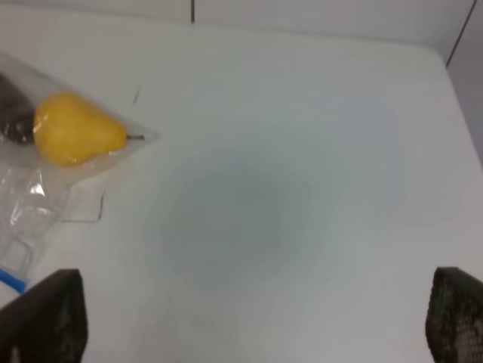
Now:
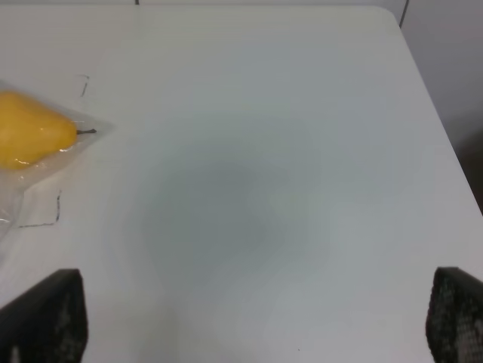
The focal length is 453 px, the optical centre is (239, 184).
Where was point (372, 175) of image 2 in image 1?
[408, 210]
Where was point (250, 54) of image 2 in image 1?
[297, 80]
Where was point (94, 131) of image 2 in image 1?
[142, 137]
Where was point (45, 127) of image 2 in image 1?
[98, 129]
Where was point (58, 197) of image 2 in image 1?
[102, 197]
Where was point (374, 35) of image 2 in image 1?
[422, 73]
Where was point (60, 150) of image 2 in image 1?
[109, 152]
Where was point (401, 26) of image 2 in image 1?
[447, 65]
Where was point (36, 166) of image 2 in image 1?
[84, 165]
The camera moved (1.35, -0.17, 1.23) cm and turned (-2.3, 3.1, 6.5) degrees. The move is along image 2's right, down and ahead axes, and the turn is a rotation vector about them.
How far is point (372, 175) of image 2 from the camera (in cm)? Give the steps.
Match in image 1: (408, 210)
Lens distortion: small
Corrected for the turn = (408, 210) rotated by (2.3, -3.1, -6.5) degrees = (381, 174)
Disparity in x = 381 - 372 = 9 px, too small to triangulate
Estimated depth ≈ 48.7 cm
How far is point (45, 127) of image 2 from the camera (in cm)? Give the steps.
Match in image 1: (98, 129)
Lens distortion: small
Corrected for the turn = (98, 129) rotated by (2.3, -3.1, -6.5) degrees = (63, 127)
Disparity in x = 63 - 45 = 18 px
Pixels from centre = 63 - 239 = -176 px
Depth = (focal length * move right - pixels from centre * move ahead) / disparity = (453 * 1.35 - (-176) * 1.23) / 18 = (611.55 - (-216.48)) / 18 = 828.03 / 18 = 46.0 cm
